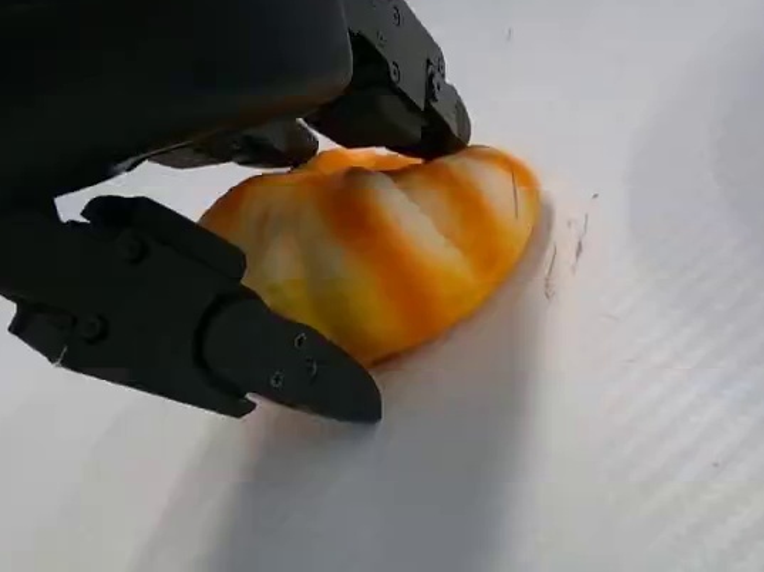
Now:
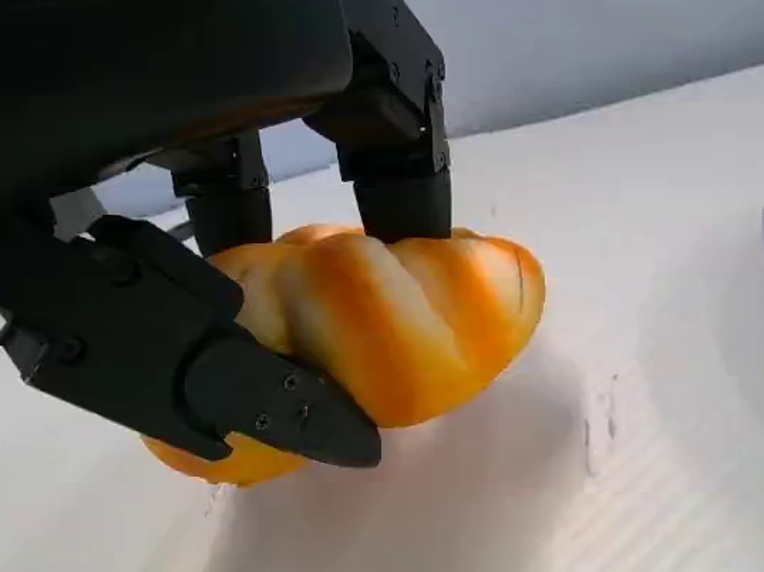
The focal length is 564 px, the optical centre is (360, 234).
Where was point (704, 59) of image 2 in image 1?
out of view
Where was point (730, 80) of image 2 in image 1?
out of view
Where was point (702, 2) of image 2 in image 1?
out of view
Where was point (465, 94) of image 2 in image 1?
out of view
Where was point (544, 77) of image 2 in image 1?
out of view
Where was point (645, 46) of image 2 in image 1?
out of view
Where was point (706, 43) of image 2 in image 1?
out of view
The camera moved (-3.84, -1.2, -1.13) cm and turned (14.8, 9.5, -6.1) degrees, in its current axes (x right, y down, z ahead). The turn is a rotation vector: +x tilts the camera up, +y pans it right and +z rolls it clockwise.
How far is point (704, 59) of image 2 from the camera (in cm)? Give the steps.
Same point in image 1: out of view, so can't triangulate
Depth by eye: about 37.1 cm
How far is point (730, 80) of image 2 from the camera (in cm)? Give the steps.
Same point in image 1: out of view, so can't triangulate
Depth by eye: about 35.8 cm
